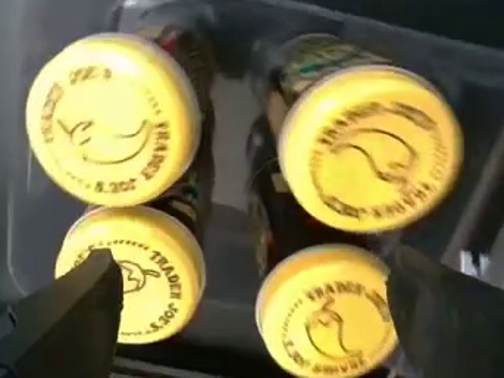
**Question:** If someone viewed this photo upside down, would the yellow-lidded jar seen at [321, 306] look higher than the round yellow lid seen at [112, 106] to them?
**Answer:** Yes

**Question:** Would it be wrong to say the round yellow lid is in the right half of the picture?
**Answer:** Yes

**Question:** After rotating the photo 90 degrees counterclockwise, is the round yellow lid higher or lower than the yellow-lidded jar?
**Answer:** Lower

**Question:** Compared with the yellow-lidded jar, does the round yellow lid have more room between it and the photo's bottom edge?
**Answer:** Yes

